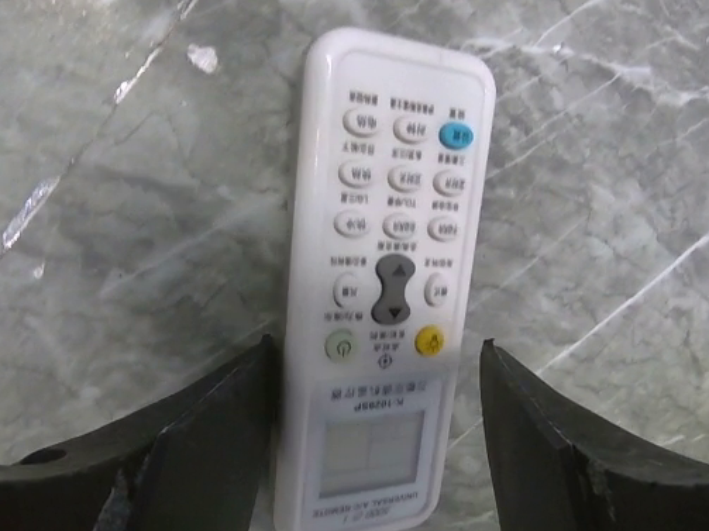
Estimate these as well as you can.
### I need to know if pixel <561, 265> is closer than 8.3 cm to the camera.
Nope

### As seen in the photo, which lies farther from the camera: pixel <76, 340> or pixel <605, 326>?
Comparing pixel <76, 340> with pixel <605, 326>, the object at greater depth is pixel <605, 326>.

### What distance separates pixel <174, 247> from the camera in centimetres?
Seen from the camera, pixel <174, 247> lies at a depth of 13.9 cm.

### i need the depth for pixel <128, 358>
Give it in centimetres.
The estimated depth of pixel <128, 358> from the camera is 14.0 cm.

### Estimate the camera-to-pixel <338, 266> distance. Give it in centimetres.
In camera coordinates, pixel <338, 266> has a depth of 13.2 cm.

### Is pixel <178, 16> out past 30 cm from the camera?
Nope

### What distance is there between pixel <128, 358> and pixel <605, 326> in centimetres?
The Euclidean distance from pixel <128, 358> to pixel <605, 326> measures 16.3 cm.

